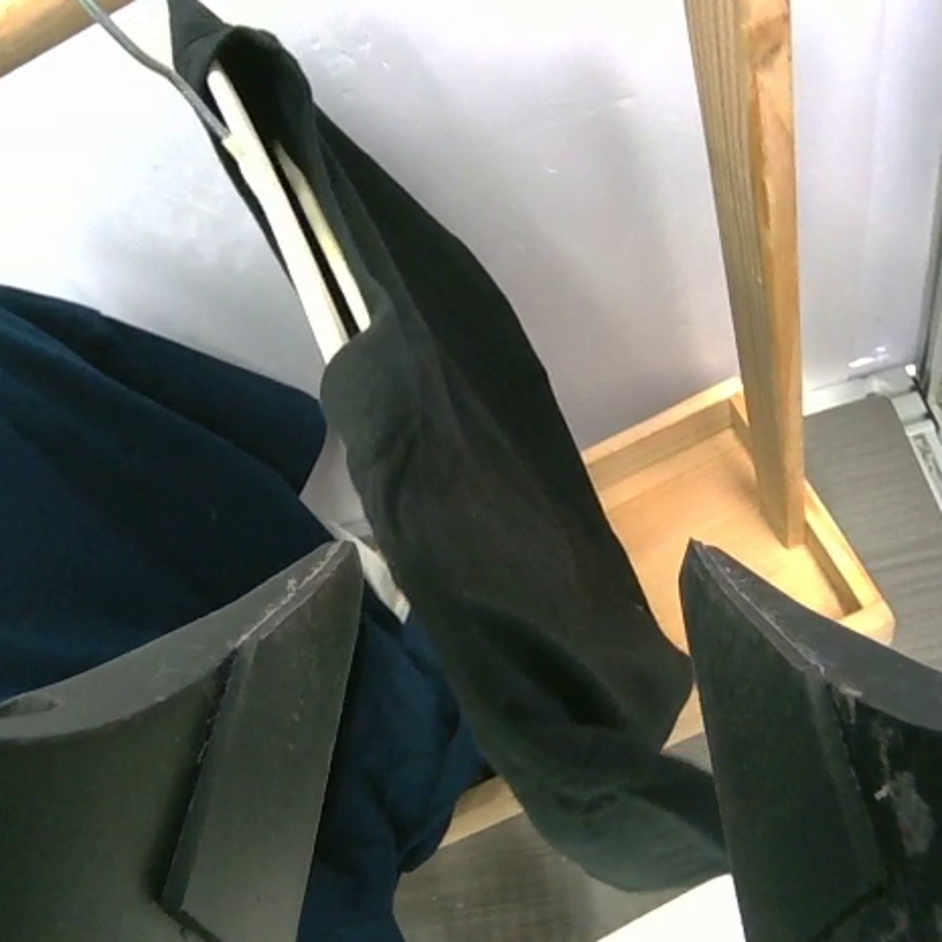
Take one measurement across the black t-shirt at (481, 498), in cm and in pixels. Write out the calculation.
Physical size ~ 33.1 cm
Endpoints: (248, 28), (673, 884)
Apparent size = sqrt((673 - 248)**2 + (884 - 28)**2) = 956 px
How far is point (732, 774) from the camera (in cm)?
11.4
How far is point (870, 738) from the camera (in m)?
0.068
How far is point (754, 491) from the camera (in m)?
0.663
